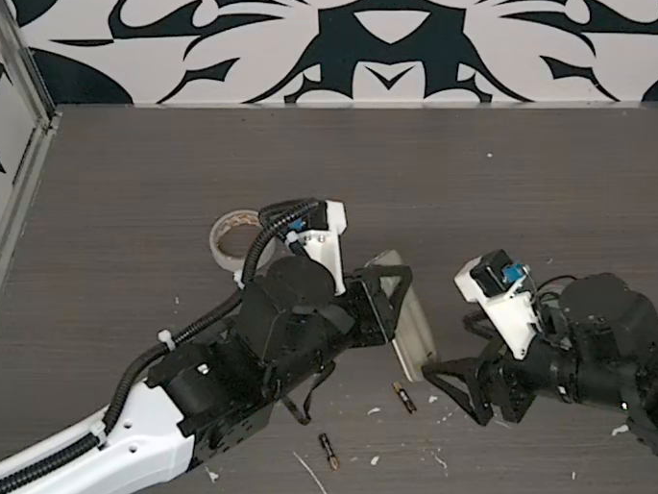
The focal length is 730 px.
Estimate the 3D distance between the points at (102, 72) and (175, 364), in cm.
77.9
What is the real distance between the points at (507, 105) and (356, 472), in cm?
68.1
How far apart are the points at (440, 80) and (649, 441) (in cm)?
77.6
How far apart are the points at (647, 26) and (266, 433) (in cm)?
89.0
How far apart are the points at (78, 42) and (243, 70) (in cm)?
26.7
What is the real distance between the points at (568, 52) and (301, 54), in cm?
43.8
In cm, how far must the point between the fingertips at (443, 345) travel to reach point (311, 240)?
18.1
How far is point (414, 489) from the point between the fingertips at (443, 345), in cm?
22.0
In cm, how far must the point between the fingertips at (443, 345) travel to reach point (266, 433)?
22.3
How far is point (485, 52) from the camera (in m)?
1.19
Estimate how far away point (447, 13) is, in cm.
114.1
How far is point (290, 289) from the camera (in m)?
0.56
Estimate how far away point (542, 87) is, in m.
1.25
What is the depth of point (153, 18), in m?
1.14
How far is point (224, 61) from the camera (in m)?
1.21
